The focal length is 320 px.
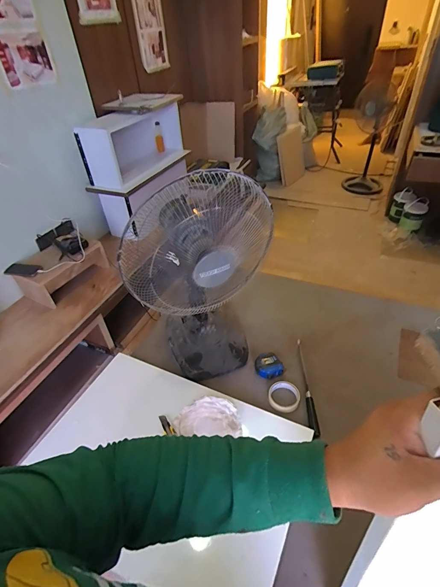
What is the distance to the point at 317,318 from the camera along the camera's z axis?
3.726 ft

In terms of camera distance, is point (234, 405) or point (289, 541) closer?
point (289, 541)

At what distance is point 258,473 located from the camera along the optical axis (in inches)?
11.36

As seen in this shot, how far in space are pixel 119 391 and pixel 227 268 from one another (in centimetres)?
52.7

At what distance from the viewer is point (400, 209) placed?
8.107 ft

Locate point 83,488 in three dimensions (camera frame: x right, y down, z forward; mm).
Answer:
(-123, 176, 289)

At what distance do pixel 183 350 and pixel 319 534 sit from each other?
0.578 m

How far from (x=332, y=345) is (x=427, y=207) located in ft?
6.407

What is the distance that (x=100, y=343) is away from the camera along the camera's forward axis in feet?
5.737

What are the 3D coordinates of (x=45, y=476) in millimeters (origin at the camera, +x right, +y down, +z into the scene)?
(-154, 162, 282)

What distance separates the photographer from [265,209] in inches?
30.88

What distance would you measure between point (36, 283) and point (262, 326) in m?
1.105

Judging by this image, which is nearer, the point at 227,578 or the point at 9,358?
the point at 227,578

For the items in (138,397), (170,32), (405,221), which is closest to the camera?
(138,397)

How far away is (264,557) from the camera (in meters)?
0.632

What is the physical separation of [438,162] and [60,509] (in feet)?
7.741

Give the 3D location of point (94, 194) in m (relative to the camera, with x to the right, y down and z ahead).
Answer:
(-0.755, -0.596, 1.916)

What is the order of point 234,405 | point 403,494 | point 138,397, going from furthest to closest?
point 138,397
point 234,405
point 403,494

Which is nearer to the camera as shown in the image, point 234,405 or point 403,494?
point 403,494

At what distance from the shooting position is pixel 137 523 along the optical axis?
0.312m

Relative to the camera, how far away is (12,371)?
51.79 inches

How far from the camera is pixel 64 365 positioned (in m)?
1.796

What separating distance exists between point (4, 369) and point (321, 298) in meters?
1.319
